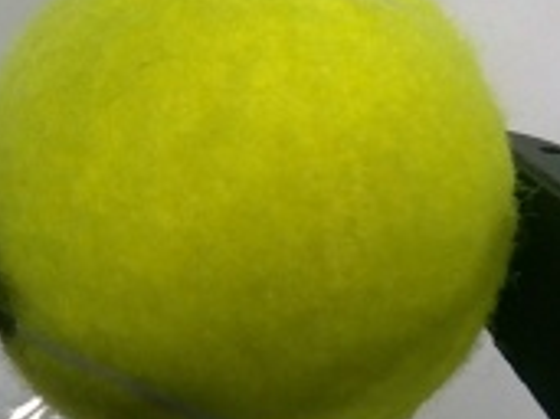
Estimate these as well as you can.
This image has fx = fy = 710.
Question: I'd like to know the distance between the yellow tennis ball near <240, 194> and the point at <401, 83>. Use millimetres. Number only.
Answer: 22

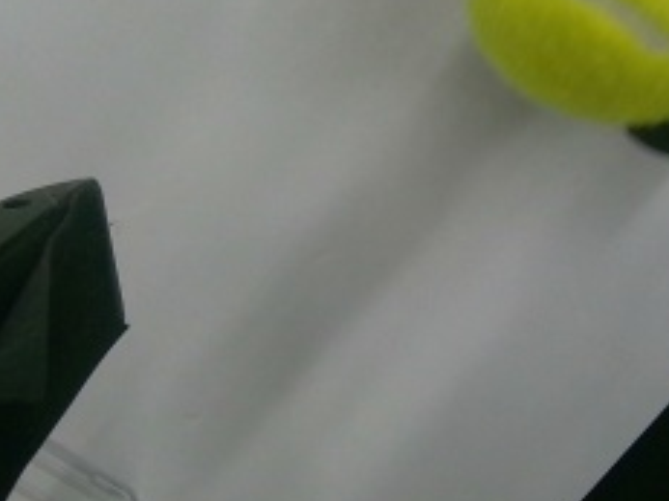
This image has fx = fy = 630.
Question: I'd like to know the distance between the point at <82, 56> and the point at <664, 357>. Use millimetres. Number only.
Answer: 191

